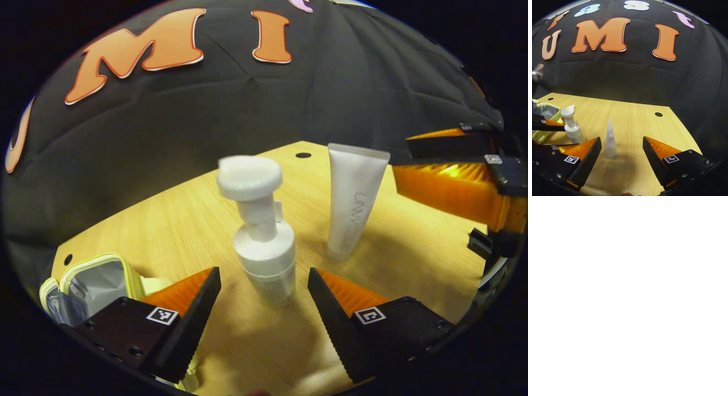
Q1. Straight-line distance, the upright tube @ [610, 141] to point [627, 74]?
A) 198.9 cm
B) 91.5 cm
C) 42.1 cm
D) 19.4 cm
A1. C)

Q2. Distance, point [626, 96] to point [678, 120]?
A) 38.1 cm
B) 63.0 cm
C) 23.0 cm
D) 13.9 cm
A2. A)

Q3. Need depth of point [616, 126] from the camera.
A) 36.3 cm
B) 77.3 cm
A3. A)

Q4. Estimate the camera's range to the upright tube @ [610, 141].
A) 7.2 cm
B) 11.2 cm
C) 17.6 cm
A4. C)

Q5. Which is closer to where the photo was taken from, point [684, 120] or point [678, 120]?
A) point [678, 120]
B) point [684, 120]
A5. A)

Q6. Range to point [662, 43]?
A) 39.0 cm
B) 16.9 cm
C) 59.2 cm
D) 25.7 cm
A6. A)

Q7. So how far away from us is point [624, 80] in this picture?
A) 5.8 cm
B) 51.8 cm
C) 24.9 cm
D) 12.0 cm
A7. B)

